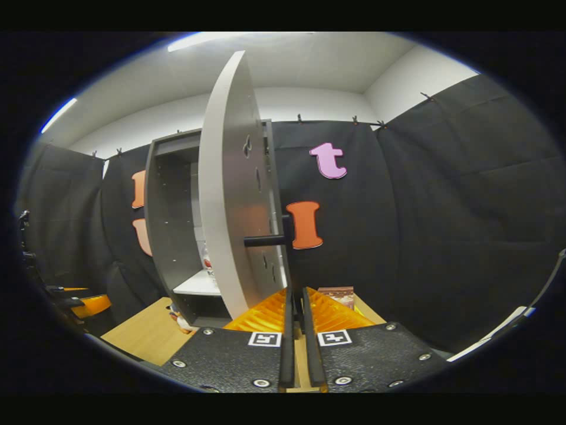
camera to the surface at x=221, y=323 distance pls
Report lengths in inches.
Approximately 11.5 inches
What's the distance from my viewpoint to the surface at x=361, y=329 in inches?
Approximately 2.4 inches
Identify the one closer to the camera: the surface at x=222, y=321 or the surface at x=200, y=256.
The surface at x=222, y=321
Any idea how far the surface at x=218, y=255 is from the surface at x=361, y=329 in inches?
Approximately 3.3 inches
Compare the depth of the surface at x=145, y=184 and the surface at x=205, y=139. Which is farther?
The surface at x=145, y=184
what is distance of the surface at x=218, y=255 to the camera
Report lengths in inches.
Approximately 3.8 inches
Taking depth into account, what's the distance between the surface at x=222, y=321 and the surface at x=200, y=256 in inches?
Approximately 7.0 inches
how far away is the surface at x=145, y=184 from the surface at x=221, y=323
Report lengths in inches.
Approximately 12.5 inches
